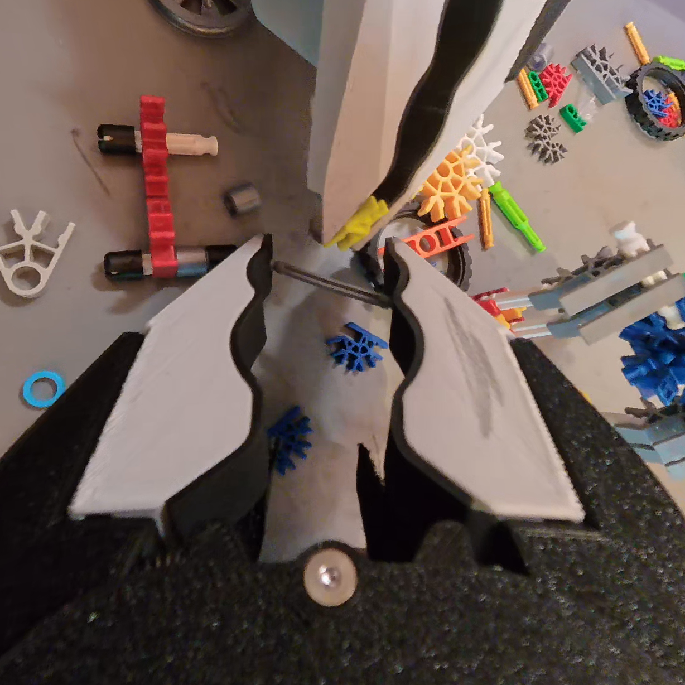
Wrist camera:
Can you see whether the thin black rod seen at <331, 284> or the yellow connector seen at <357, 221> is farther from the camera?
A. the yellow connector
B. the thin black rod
B. the thin black rod
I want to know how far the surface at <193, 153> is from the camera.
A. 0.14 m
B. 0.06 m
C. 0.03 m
A. 0.14 m
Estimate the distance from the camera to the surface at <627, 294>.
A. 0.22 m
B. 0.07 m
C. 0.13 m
C. 0.13 m
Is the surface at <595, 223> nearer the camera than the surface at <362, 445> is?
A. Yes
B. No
B. No
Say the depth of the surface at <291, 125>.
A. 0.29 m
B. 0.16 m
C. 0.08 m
B. 0.16 m
